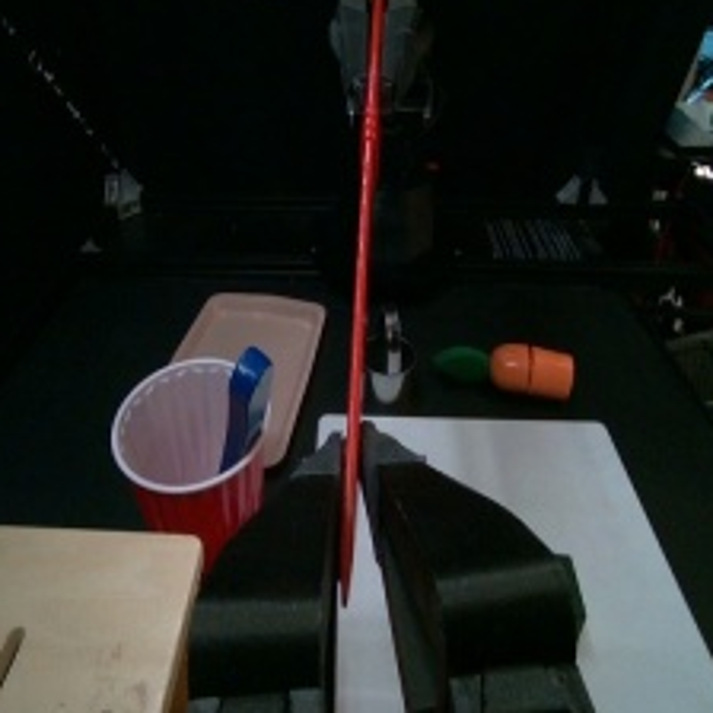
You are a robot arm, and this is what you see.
[request] Roughly how far is the spot at (584,447) from the spot at (300,364) in the actual scene?
[reply] 28.5 centimeters.
[request] Judging from the image, how far is the spot at (590,507) from the spot at (49,55)?
[reply] 77.2 centimeters.
[request] Distance of the spot at (584,447) from camera < 100 centimeters?
[reply] Yes.
[request] depth of the spot at (294,377)
[reply] 51.7 centimeters.
